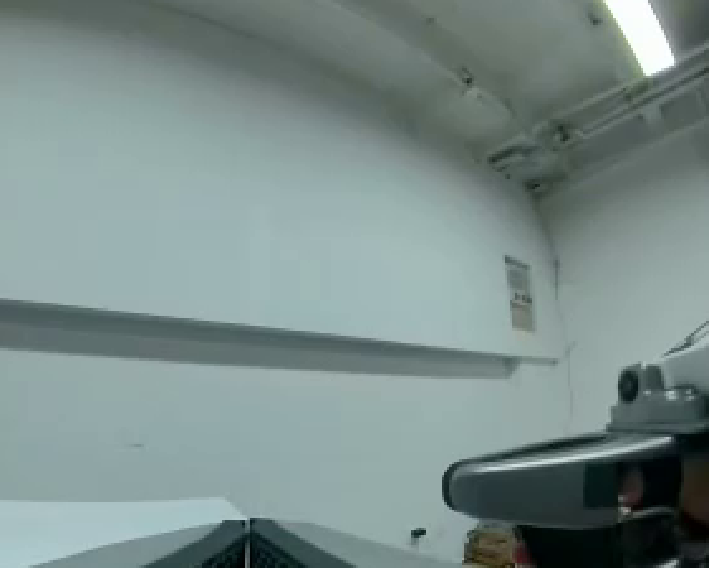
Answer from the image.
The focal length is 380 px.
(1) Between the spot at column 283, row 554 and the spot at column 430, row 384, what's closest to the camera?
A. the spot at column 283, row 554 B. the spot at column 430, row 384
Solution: A
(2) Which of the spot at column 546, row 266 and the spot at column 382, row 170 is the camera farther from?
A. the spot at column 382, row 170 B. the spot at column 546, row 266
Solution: B
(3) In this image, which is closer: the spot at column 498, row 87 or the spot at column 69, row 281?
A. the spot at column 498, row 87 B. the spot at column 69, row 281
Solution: B
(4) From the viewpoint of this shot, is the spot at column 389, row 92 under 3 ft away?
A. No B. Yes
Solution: A
